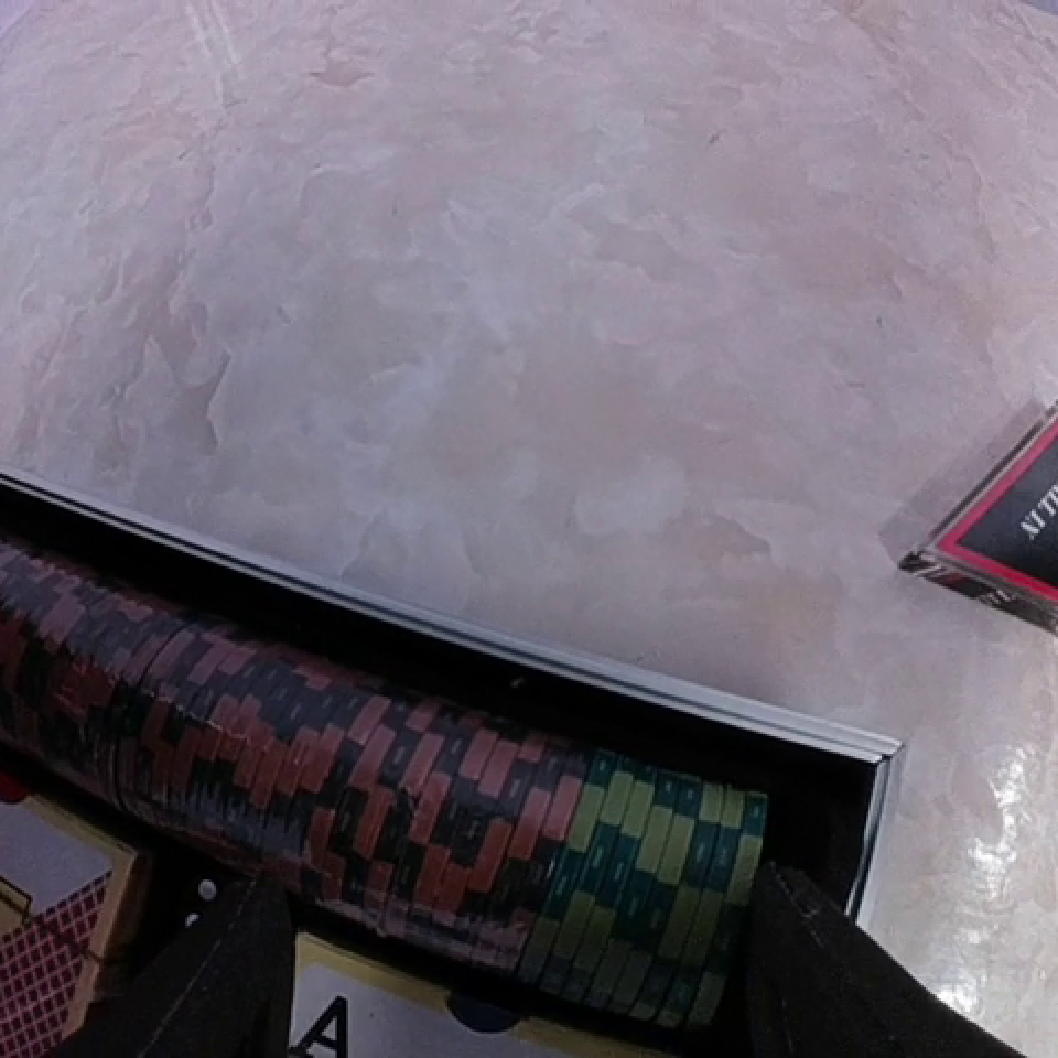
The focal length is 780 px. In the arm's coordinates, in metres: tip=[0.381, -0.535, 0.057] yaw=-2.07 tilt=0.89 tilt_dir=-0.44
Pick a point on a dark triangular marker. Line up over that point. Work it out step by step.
Dark triangular marker: pixel (1034, 545)
Where the gripper would land: (516, 914)
Error right in the image ~ 0.113 m
Error up in the image ~ 0.062 m
Image right, in the arm's axes = (cos(yaw), sin(yaw)) = (cos(-2.07), sin(-2.07)) = (-0.479, -0.878)
Image up, in the arm's axes = (-sin(yaw), cos(yaw)) = (0.878, -0.479)
Move = error right * image right + error up * image up = 0.113 * (-0.479, -0.878) + 0.062 * (0.878, -0.479) = (0.000, -0.129) m
Goal = tip + move = (0.381, -0.535) + (0.000, -0.129) = (0.381, -0.664) m
Length of the move = sqrt(0.000**2 + (-0.129)**2) = 0.129 m
Lined up before the move (within 0.02 m)? 0.129 >= 0.02, so no
